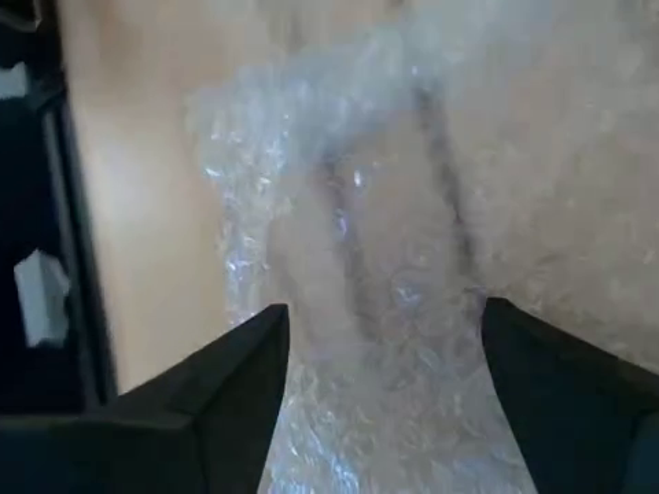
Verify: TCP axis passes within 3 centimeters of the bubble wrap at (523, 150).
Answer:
no
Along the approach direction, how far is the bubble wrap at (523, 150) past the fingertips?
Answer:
about 0.009 meters
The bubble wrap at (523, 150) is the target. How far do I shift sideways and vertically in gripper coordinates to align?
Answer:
right by 0.029 meters and up by 0.041 meters
